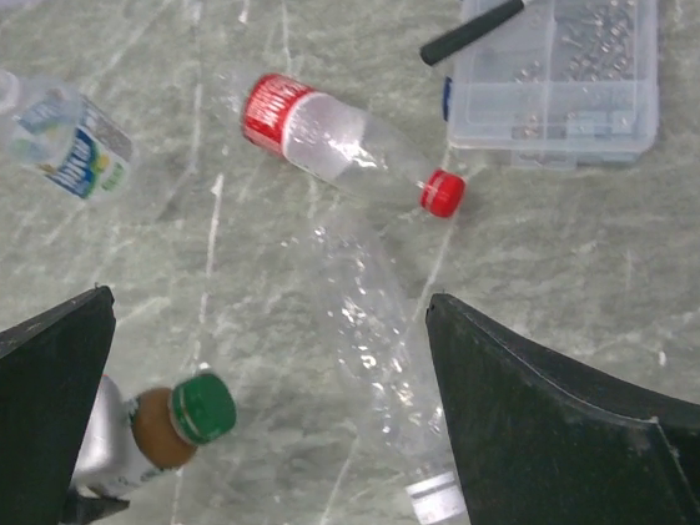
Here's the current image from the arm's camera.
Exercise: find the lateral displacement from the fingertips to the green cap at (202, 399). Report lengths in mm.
Left by 45 millimetres.
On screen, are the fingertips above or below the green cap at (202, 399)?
Above.
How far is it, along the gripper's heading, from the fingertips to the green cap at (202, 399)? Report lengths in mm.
51 millimetres.
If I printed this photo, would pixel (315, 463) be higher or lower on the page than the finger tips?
Lower.
